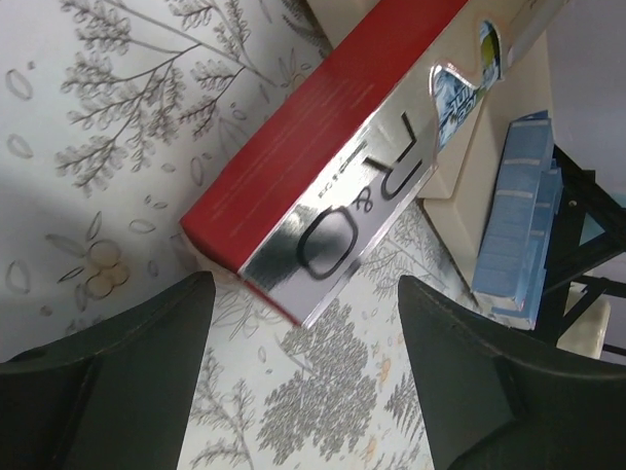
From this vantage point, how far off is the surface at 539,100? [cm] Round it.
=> 41 cm.
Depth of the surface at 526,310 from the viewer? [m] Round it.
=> 0.36 m.
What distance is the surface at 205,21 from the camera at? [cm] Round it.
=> 14 cm.
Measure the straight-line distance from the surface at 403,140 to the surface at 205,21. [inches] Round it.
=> 3 in.
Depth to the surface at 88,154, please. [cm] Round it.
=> 11 cm.
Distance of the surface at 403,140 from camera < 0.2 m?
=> Yes.
